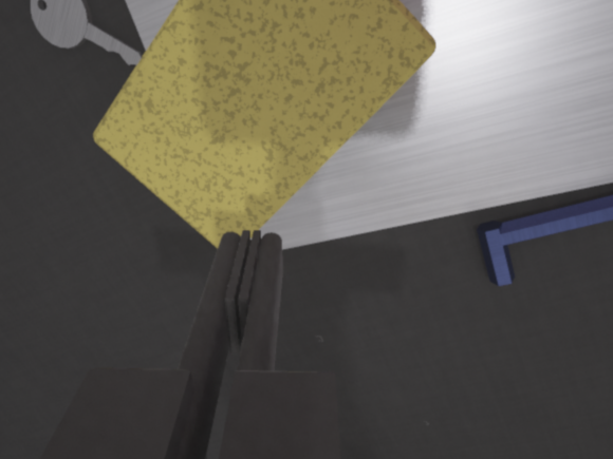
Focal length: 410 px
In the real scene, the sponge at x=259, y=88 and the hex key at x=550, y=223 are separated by 0.12 m, point to point.
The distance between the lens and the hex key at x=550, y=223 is 0.15 m.
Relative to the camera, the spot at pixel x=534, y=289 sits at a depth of 0.17 m.
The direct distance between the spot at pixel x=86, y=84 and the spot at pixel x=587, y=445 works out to 0.29 m.
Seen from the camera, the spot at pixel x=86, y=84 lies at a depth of 0.17 m.
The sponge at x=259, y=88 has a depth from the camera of 0.13 m.
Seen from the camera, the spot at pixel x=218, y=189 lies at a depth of 0.15 m.
